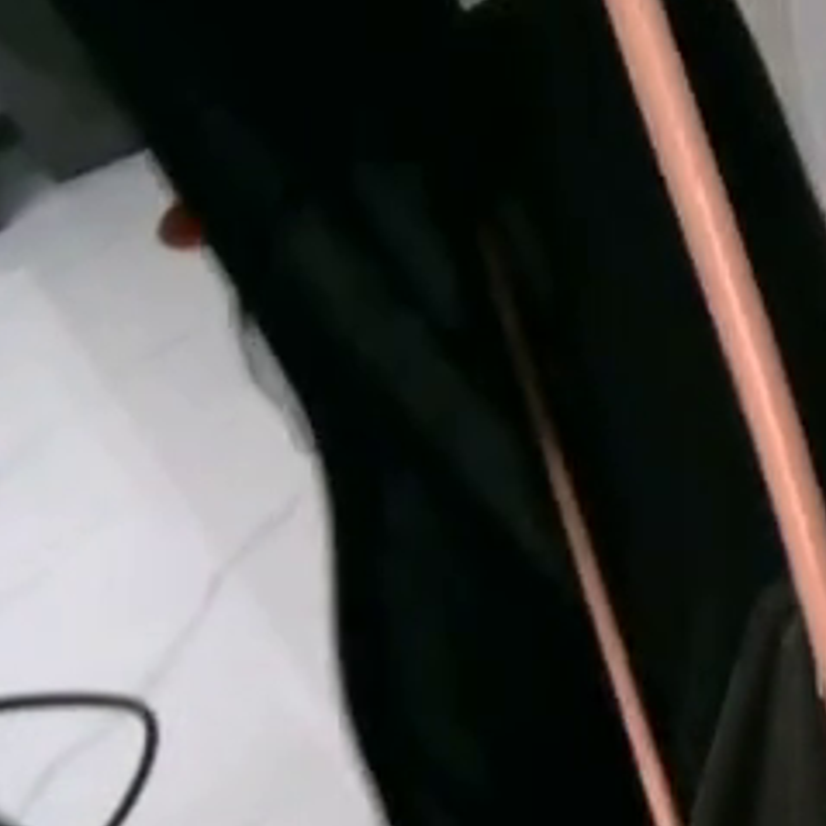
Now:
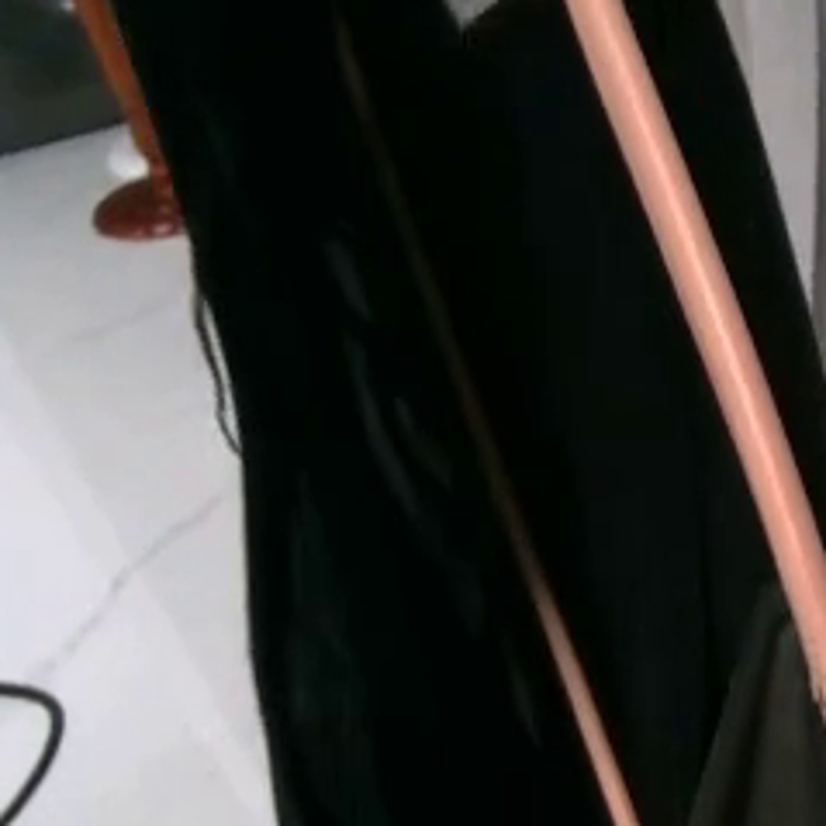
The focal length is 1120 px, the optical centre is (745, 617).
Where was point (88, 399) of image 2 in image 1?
[169, 409]
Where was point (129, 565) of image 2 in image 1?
[222, 567]
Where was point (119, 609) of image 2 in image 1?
[216, 612]
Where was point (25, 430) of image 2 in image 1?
[114, 445]
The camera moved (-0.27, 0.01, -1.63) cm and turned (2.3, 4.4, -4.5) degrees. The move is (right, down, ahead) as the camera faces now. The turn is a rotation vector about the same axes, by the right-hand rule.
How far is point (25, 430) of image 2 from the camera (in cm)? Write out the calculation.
In image 1: (114, 445)
Lens distortion: too large to triangulate
Estimated depth ≈ 203.0 cm
